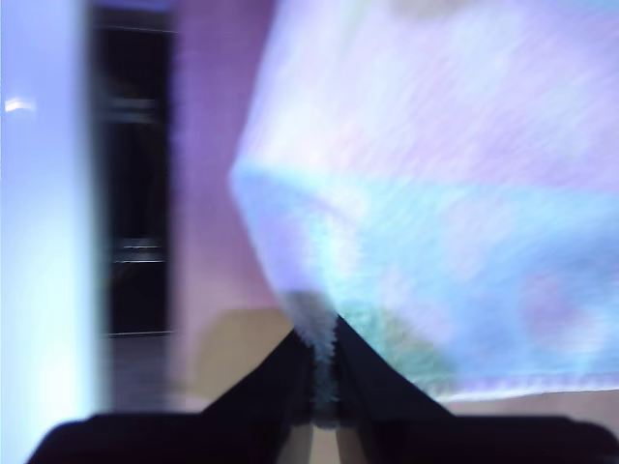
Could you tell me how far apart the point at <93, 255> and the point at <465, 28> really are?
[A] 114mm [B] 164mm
B
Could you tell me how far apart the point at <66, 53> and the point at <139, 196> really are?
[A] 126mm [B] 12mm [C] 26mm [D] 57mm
D
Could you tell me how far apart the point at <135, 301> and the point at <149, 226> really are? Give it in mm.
29mm
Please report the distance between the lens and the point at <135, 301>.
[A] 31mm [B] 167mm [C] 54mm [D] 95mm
B
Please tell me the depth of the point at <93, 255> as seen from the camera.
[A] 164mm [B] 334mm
A
